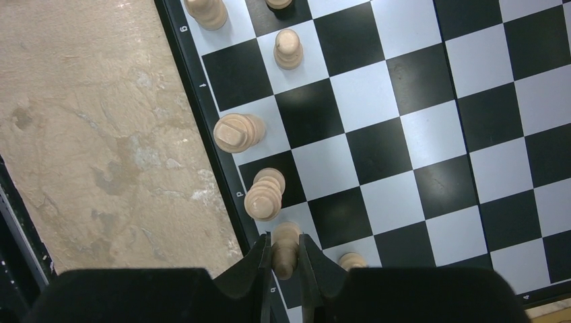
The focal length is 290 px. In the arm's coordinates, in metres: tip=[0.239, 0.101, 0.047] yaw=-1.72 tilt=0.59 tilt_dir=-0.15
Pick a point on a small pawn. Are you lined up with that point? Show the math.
Small pawn: at (262, 200)
Where the gripper would land: (286, 222)
Error right in the image ≈ -0.009 m
Error up in the image ≈ 0.025 m
Image right, in the arm's axes = (cos(yaw), sin(yaw)) = (cos(-1.72), sin(-1.72)) = (-0.149, -0.989)
Image up, in the arm's axes = (-sin(yaw), cos(yaw)) = (0.989, -0.149)
Move = error right * image right + error up * image up = -0.009 * (-0.149, -0.989) + 0.025 * (0.989, -0.149) = (0.026, 0.005) m
Target = tip + move = (0.239, 0.101) + (0.026, 0.005) = (0.265, 0.106) m
Distance to move = sqrt(0.026^2 + 0.005^2) = 0.026 m
Lined up (within 0.02 m)? 0.026 >= 0.02, so no
